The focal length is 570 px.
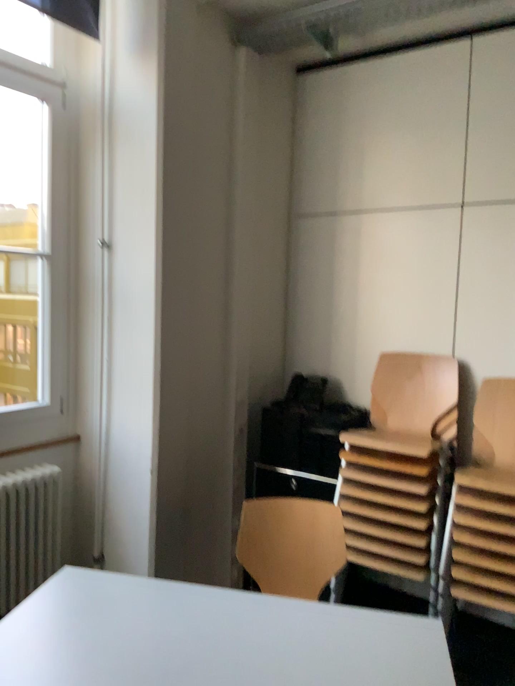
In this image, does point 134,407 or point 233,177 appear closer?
point 134,407

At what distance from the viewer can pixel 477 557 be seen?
91.7 inches

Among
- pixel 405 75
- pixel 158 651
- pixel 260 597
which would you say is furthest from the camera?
pixel 405 75

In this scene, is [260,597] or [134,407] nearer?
[260,597]

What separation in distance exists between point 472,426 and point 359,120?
5.81ft

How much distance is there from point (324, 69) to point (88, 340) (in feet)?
6.72

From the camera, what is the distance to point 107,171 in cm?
281

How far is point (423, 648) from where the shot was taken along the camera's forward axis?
1517mm

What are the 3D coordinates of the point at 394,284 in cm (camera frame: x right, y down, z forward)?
(75, -28, 311)

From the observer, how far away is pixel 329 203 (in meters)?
3.33

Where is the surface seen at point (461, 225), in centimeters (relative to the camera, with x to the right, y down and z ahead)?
(104, -56, 289)

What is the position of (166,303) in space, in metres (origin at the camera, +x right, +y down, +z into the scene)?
(-0.42, -0.15, 2.64)

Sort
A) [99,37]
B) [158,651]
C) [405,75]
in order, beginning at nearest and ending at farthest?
1. [158,651]
2. [99,37]
3. [405,75]

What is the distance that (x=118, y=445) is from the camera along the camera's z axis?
279 cm

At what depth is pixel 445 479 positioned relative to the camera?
256 cm

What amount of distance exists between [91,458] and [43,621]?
1339mm

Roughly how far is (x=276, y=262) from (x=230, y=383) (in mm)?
796

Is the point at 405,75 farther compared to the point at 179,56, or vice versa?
the point at 405,75

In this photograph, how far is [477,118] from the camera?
9.26ft

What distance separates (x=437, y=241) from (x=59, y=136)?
197cm

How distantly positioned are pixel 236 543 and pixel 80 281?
4.78 ft

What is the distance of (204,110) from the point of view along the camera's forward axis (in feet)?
9.27

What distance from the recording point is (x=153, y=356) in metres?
2.63
